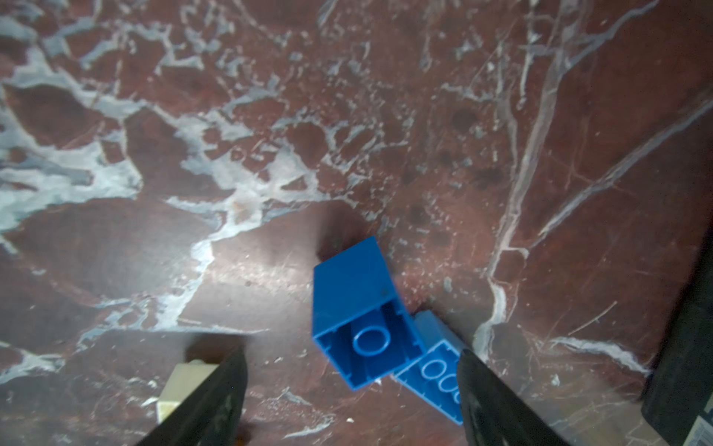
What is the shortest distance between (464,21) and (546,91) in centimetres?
4.6

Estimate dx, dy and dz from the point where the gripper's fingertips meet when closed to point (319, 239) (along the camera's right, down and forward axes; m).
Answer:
(-0.015, -0.042, 0.023)

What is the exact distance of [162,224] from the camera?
0.350 ft

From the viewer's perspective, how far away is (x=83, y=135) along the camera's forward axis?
0.091m

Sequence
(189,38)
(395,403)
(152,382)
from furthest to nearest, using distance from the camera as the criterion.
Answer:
(395,403)
(152,382)
(189,38)

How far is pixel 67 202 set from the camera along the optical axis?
0.325ft

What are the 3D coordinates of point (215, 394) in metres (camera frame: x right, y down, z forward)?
(-0.040, 0.049, 0.075)

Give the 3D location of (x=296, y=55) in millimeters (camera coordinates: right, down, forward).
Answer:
(-19, -54, 89)

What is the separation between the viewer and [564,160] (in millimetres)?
118

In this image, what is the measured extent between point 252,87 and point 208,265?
7.6 cm

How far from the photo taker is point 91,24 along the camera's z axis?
0.262 ft

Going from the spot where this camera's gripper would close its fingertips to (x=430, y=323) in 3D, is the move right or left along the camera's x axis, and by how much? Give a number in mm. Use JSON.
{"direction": "right", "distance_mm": 41}

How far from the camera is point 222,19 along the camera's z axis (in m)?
0.083

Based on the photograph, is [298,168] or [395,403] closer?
[298,168]

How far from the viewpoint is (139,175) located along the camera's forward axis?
98 mm

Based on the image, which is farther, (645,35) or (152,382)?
(152,382)

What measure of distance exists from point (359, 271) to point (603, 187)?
131 mm

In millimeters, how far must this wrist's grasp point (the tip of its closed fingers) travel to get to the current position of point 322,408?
99

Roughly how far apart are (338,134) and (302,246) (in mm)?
51

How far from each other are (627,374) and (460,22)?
27.0cm

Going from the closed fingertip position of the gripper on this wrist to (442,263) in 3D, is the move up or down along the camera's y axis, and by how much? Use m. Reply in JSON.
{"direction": "up", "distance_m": 0.029}

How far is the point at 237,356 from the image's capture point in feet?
0.296

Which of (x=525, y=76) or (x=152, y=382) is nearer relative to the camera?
(x=525, y=76)

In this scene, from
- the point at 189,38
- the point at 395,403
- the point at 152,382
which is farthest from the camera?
the point at 395,403

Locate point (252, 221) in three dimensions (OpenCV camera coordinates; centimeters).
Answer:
(-4.3, 0.1, 11.1)

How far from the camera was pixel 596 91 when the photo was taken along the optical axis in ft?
0.351

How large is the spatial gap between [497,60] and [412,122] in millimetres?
38
